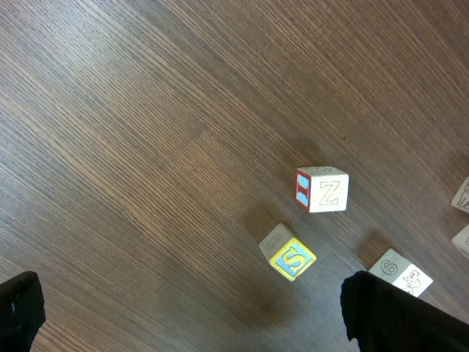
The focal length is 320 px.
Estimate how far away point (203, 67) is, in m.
0.244
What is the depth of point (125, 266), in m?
0.277
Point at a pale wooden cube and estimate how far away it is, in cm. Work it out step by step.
Location: (321, 189)
Endpoints: (296, 189), (347, 189)
Size in the image = 347 - 296 = 51 px
True size ≈ 3.8 cm
Distance from the camera = focal length × true size / size in the image = 320 × 3.8 / 51 = 23.8 cm
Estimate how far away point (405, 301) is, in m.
0.073
